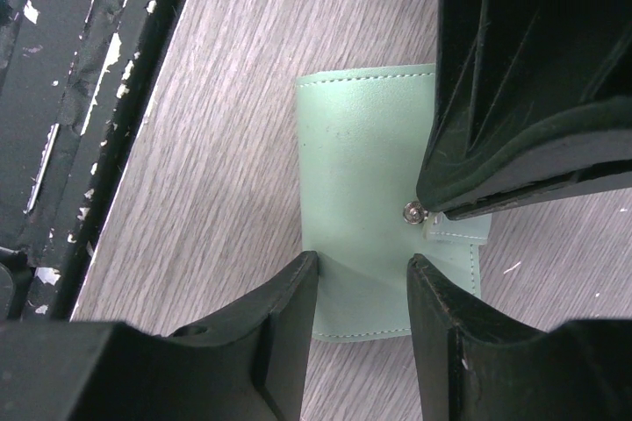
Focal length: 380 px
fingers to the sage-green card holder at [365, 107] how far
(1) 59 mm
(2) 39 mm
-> (1)
